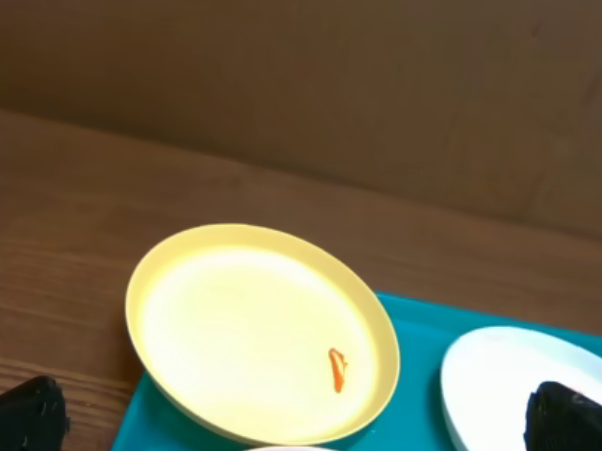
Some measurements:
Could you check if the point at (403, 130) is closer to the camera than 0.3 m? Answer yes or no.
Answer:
no
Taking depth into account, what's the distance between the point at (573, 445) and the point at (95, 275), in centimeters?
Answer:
Roughly 34.9 cm in a straight line.
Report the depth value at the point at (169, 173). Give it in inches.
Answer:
21.1 in.
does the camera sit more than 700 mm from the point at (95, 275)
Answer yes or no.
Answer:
no
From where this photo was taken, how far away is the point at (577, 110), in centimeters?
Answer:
I'd estimate 57.3 cm.
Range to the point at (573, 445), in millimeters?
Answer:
It's roughly 80 mm from the lens.
